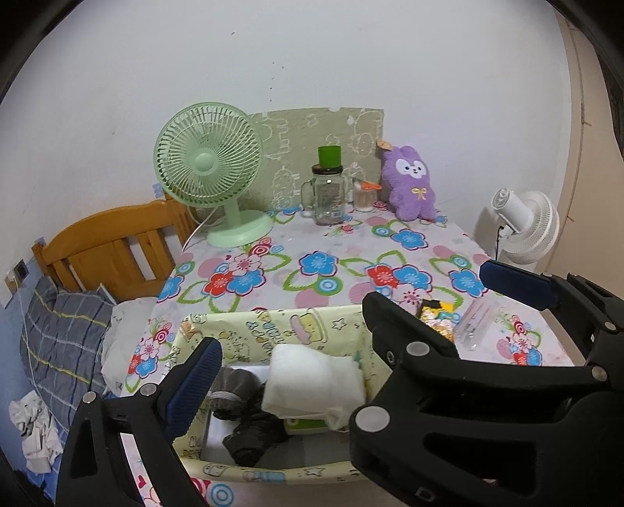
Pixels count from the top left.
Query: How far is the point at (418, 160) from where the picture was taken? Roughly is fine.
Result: about 0.57 metres
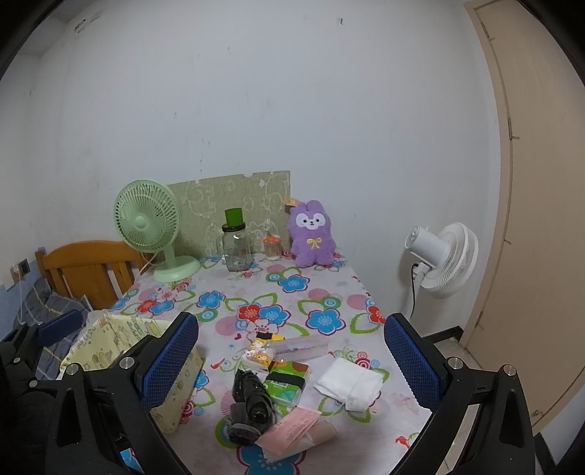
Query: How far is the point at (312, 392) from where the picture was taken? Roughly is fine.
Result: about 0.29 metres
